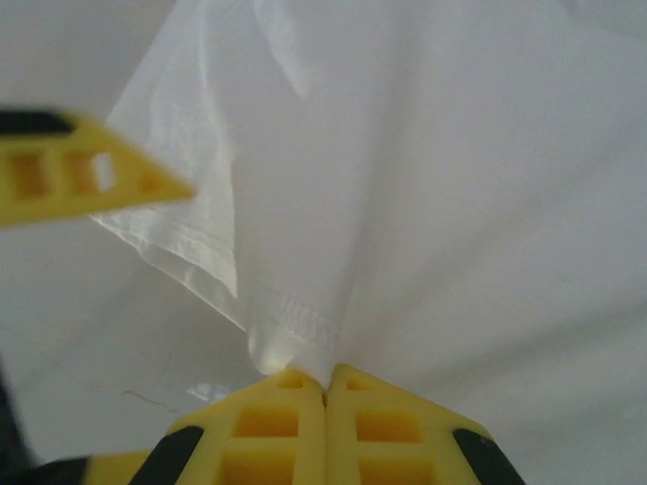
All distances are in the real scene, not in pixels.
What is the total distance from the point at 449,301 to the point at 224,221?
136 mm

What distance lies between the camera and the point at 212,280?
0.237 metres

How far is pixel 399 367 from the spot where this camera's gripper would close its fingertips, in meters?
0.121

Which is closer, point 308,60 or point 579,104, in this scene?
point 579,104

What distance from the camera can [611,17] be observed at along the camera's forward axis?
20.4 centimetres

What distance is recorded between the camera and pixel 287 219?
231mm

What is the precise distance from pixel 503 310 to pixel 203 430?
0.565 ft

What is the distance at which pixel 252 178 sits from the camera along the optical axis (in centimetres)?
23.8

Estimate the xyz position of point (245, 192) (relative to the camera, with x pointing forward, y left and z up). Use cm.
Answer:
(23.8, 4.6, 3.0)

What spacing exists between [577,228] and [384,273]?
9.7cm

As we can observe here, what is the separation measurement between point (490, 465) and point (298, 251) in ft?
0.581

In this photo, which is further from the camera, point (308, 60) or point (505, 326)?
point (308, 60)

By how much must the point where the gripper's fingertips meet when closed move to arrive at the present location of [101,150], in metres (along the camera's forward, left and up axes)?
(0.005, 0.057, 0.057)

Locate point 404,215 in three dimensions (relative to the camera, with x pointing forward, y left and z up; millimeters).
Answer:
(215, -45, 15)

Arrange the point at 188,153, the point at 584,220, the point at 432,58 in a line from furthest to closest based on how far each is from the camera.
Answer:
1. the point at 188,153
2. the point at 432,58
3. the point at 584,220

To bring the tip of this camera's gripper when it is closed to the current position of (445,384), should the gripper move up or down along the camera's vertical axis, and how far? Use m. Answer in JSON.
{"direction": "down", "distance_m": 0.037}

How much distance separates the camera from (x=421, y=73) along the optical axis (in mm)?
224

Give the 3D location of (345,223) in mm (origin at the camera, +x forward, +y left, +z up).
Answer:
(220, -13, 10)

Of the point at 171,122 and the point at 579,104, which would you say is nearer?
the point at 579,104

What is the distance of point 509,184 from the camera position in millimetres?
204

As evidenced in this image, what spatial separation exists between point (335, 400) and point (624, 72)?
0.744 ft

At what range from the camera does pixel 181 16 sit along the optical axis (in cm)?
27.4

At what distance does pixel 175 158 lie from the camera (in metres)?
0.256

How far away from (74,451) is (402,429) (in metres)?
0.260

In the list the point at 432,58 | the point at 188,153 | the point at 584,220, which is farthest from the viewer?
the point at 188,153

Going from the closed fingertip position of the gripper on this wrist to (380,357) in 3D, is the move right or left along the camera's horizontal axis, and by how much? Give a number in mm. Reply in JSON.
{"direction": "right", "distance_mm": 30}

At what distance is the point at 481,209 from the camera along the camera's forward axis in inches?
8.10
